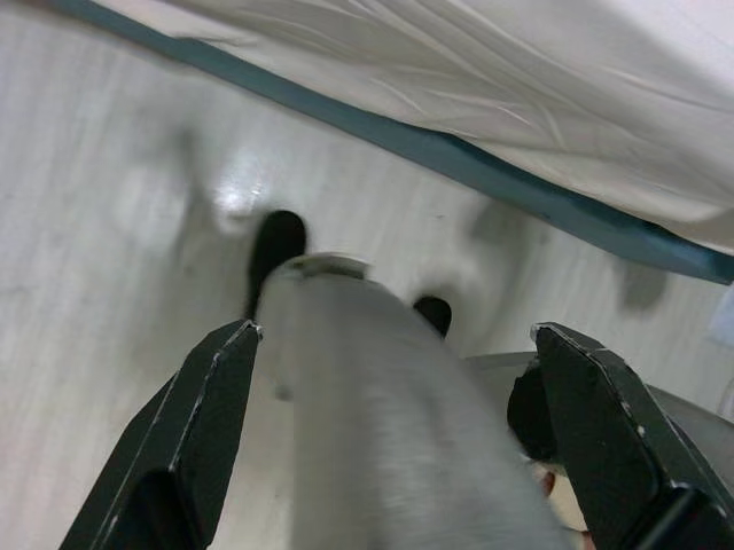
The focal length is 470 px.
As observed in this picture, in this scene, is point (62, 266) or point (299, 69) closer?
point (299, 69)

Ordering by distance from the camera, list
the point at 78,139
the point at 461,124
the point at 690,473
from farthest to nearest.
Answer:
the point at 78,139
the point at 461,124
the point at 690,473

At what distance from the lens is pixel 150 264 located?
57.0cm

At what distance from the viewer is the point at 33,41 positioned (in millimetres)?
510

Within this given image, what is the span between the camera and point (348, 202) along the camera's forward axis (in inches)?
23.98

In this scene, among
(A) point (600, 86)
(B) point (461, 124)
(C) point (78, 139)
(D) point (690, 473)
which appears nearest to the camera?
(D) point (690, 473)

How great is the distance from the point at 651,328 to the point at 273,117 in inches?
26.94

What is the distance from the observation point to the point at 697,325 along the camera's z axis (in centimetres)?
80.1

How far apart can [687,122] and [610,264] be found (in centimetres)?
54.7

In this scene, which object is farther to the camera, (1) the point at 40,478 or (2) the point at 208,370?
(1) the point at 40,478

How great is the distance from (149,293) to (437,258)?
1.232 ft

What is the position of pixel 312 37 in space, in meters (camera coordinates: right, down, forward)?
(-0.033, -0.139, 0.276)

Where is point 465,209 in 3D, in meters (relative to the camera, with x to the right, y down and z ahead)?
(0.134, -0.088, 0.652)

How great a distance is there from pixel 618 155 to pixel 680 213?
9.5 cm

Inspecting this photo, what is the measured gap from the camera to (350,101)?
0.35 metres

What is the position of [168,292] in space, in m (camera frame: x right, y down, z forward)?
(-0.248, 0.025, 0.579)

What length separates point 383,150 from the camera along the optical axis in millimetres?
609

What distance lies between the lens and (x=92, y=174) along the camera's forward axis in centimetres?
54.7

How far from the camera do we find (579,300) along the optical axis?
2.380 feet

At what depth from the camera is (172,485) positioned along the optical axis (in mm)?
67

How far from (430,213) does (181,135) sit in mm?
328

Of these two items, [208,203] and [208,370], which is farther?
[208,203]

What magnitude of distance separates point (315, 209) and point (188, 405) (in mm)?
537
